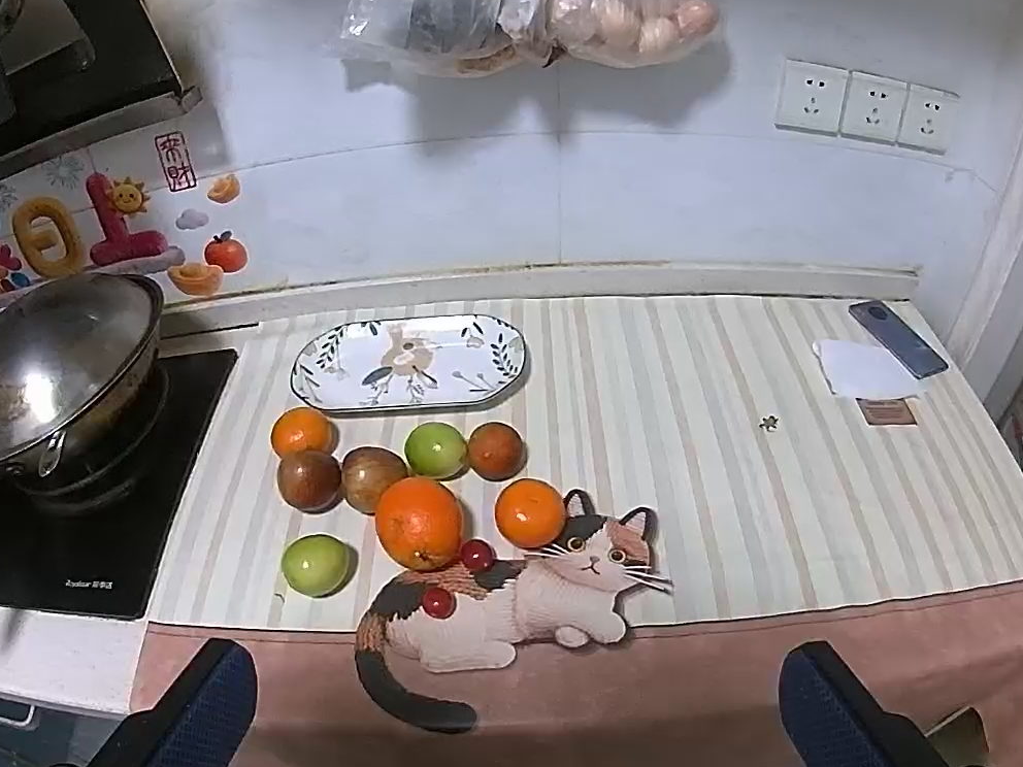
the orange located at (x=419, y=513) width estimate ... 7.6cm
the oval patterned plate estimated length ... 27.7cm
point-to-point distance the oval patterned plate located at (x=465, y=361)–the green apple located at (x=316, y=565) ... 31.2cm
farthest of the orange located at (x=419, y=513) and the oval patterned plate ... the oval patterned plate
